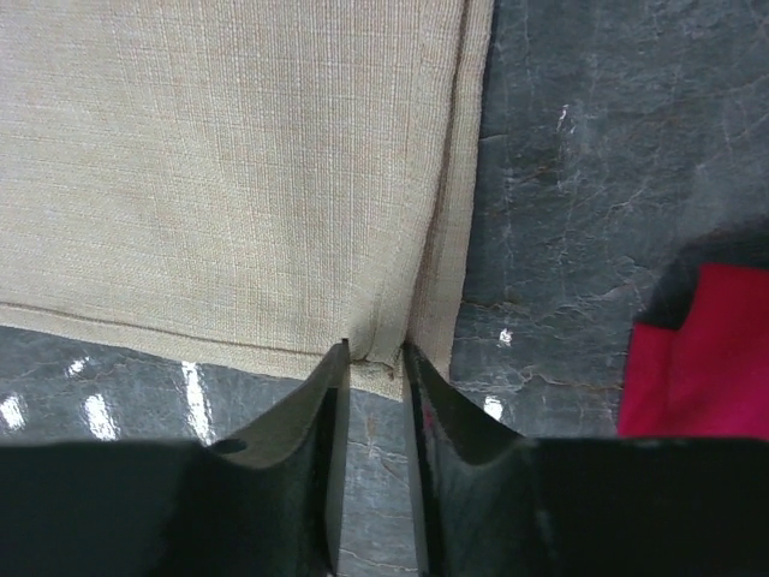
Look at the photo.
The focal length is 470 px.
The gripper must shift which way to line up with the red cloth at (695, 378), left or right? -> right
